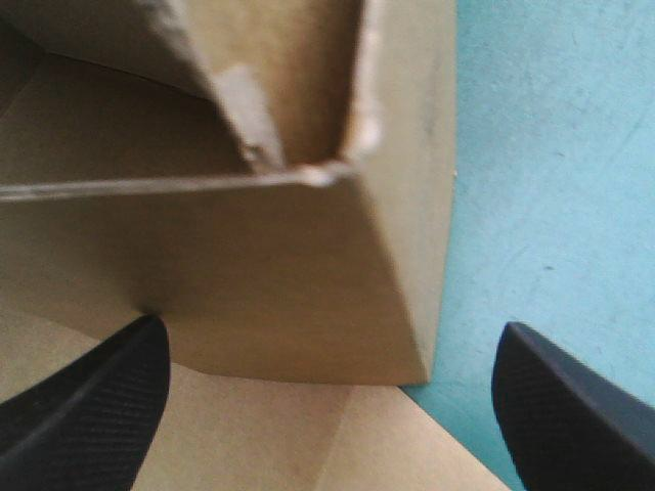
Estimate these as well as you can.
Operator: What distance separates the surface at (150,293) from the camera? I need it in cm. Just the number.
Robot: 11.3
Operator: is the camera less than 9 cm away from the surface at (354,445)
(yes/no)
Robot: no
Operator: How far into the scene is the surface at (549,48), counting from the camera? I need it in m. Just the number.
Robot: 0.262
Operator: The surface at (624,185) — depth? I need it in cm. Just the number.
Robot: 22.9
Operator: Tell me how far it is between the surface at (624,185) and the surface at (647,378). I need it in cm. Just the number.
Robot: 8.4
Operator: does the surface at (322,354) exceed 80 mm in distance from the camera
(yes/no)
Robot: yes
